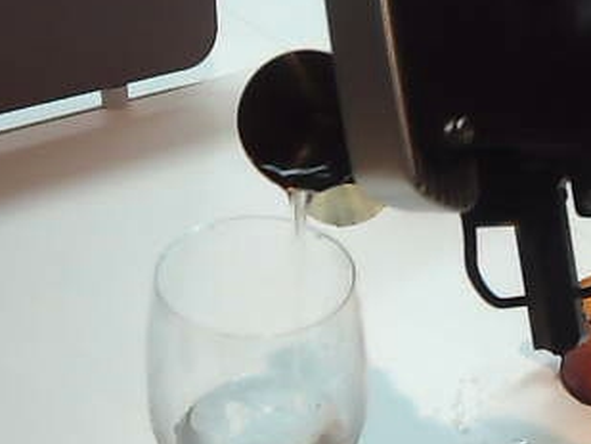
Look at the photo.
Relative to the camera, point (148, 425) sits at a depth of 49.2 centimetres.
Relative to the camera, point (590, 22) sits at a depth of 25.2 centimetres.
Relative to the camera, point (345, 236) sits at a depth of 64.6 centimetres.
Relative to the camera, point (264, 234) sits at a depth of 30.5 centimetres.
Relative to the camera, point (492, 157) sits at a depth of 27.0 centimetres.
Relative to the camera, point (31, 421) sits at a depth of 49.4 centimetres.
